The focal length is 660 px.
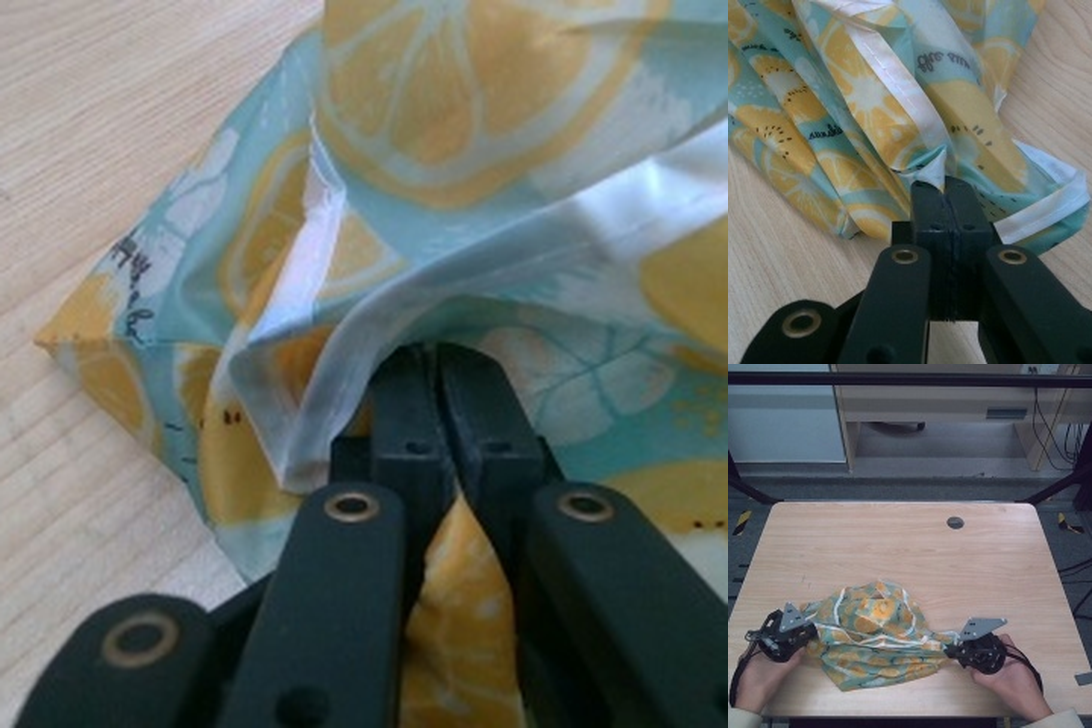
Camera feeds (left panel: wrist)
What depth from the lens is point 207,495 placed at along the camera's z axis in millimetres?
99

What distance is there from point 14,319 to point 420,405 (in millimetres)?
111

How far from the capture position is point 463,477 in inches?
3.23

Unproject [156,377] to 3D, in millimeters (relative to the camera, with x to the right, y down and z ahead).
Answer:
(-37, 2, 118)

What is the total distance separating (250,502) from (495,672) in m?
0.04

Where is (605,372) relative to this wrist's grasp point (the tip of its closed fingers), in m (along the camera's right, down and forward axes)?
(0.031, -0.006, -0.003)

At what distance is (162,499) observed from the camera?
0.13 meters

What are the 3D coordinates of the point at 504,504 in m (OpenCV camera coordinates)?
(0.017, 0.017, 0.079)

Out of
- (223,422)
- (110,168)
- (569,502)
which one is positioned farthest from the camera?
(110,168)

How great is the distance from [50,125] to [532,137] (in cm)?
14.0

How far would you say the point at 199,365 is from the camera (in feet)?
0.38

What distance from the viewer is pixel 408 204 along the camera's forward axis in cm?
10.6

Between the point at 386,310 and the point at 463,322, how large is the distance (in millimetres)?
15

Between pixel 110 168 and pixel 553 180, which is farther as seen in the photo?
pixel 110 168

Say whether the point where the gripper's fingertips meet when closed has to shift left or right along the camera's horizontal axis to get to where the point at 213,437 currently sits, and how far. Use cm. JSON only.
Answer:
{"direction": "left", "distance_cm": 3.1}

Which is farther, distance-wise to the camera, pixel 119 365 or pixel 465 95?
pixel 119 365

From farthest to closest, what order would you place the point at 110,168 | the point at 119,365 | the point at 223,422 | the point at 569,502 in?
the point at 110,168, the point at 119,365, the point at 223,422, the point at 569,502

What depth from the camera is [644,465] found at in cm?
9.8

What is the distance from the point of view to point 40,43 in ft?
0.63

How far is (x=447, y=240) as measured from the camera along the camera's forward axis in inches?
3.48

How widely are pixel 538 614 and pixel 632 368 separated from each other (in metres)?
0.05

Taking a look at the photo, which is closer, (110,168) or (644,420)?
(644,420)

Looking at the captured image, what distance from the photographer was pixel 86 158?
6.71 inches

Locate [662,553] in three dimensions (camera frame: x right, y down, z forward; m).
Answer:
(0.029, 0.018, 0.064)

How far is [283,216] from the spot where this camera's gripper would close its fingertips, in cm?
4.1

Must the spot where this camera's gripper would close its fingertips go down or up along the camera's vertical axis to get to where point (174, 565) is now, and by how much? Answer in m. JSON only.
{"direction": "down", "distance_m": 0.030}

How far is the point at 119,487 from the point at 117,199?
0.07m
